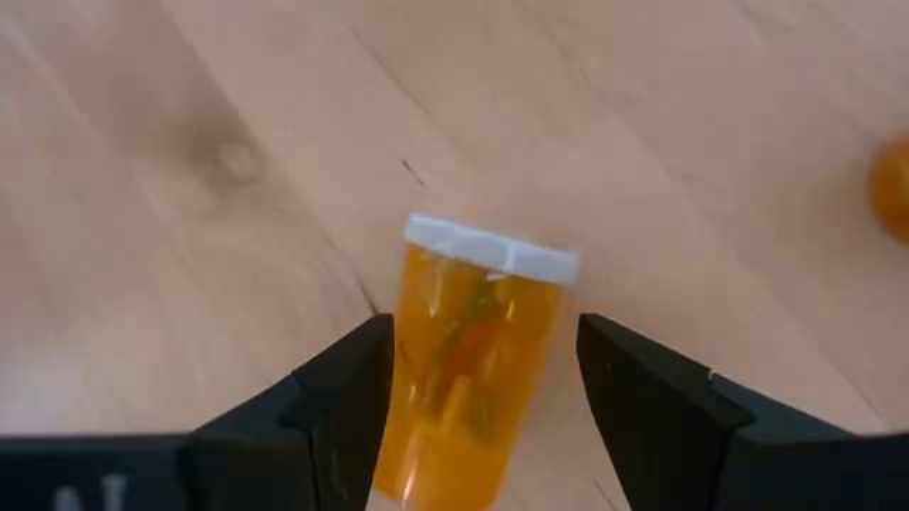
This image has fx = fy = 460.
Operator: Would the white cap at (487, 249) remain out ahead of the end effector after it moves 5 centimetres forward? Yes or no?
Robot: No.
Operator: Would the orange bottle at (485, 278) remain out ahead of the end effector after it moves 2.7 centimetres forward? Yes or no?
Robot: No.
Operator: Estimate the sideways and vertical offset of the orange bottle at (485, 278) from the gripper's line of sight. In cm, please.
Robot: 0.3 left, then 0.8 up
